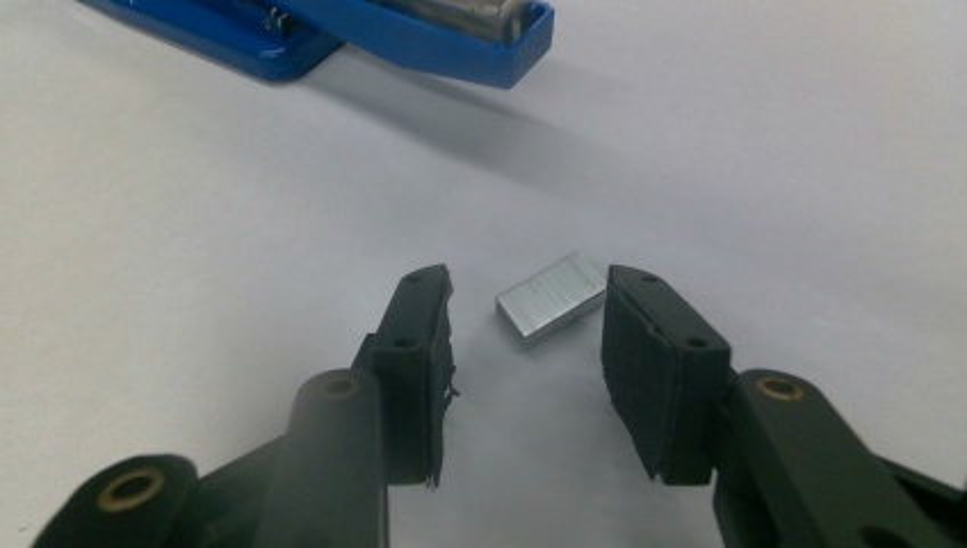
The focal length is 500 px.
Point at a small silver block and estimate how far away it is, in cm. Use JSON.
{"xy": [548, 300], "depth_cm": 11.9}
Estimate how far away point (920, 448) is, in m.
0.102
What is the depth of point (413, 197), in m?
0.142
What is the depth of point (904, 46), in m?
0.167
